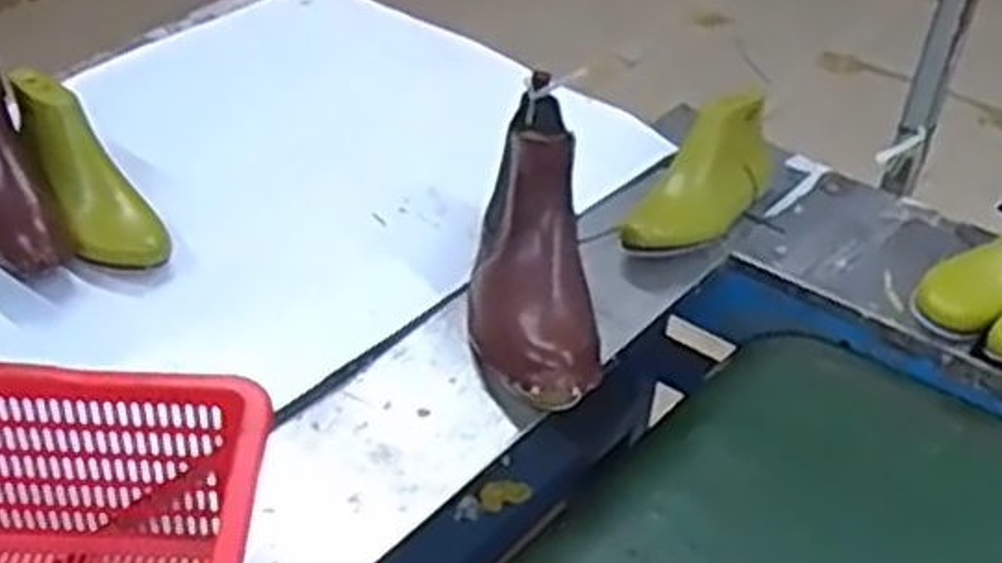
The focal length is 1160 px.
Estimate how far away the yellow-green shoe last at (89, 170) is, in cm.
114.2
